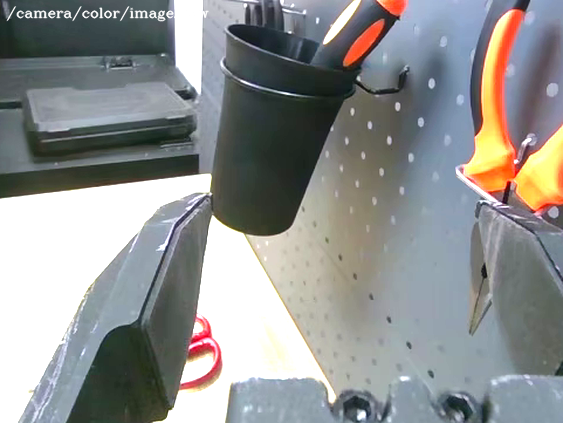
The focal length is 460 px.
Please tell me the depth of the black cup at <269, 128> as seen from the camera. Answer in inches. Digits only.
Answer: 10.3
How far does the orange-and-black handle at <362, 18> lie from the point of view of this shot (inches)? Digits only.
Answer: 8.8
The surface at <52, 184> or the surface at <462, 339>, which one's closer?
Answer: surface at <462, 339>
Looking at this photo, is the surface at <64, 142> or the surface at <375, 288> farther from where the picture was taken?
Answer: surface at <64, 142>
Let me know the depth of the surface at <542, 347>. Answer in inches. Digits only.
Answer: 3.5
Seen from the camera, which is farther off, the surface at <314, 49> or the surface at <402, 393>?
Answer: surface at <314, 49>
